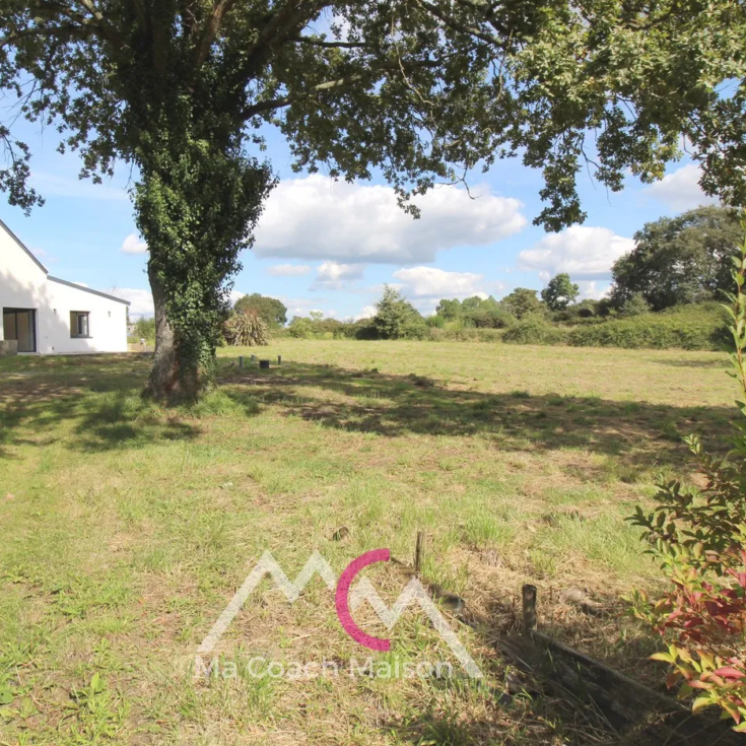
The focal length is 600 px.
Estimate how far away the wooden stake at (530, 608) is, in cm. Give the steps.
Endpoints: (529, 583), (528, 633)
Real span ≈ 24.8 cm
Span in pixels = √((529 − 528)² + (633 − 583)²) = 50 px
Distance = focal length × real span ÷ span in pixels = 600 × 24.8 ÷ 50 = 297.6 cm
